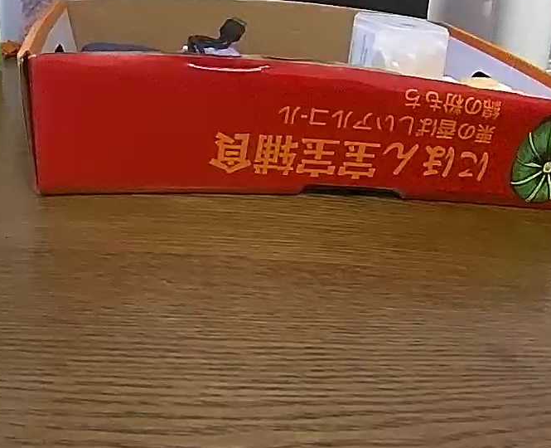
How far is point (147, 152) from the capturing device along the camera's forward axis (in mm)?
279

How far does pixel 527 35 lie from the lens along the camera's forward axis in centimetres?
52.3

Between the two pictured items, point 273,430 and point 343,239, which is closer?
point 273,430

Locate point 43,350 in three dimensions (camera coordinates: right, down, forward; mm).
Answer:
(-74, 40, 185)

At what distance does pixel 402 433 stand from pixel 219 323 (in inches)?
2.89

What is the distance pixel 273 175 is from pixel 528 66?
22.3 centimetres

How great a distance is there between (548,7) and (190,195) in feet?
1.36

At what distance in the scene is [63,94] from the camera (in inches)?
10.03

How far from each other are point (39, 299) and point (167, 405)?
70mm

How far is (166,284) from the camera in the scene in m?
0.23

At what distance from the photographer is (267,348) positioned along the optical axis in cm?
20.2

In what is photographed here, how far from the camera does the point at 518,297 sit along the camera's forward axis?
0.843ft

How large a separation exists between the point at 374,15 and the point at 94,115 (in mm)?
209

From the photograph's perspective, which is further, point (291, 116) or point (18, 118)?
point (18, 118)

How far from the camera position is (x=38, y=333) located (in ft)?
0.63

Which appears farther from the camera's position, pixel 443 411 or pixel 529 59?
pixel 529 59

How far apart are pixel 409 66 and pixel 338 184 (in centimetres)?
10.7

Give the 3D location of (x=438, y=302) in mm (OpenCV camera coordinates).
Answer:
(66, 29, 243)

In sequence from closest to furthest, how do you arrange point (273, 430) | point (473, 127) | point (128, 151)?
point (273, 430)
point (128, 151)
point (473, 127)

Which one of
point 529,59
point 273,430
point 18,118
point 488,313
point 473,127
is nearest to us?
point 273,430

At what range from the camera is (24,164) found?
0.31 m

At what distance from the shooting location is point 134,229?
0.26m

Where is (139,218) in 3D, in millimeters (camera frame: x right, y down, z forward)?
(-60, -3, 271)
